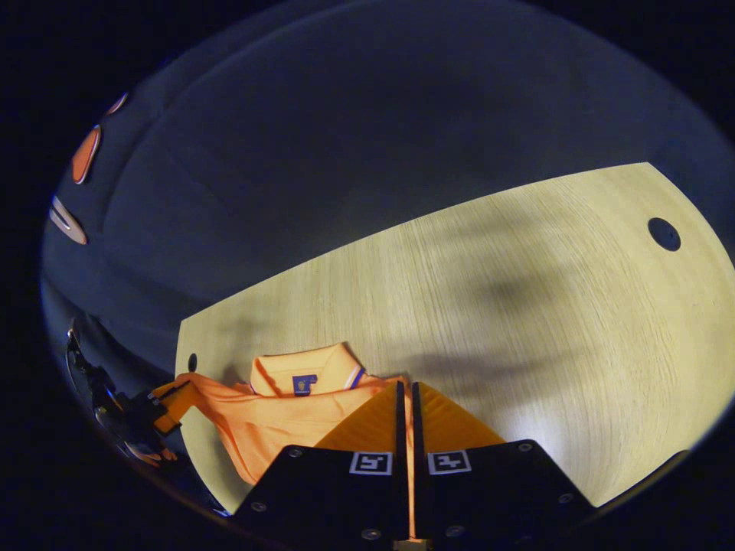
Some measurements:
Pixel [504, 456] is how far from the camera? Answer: Depth: 51 mm.
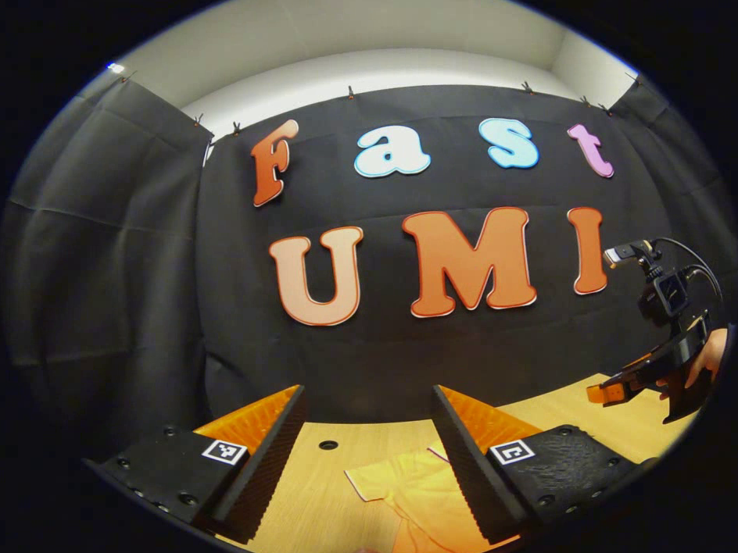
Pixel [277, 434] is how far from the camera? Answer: Depth: 89 mm.
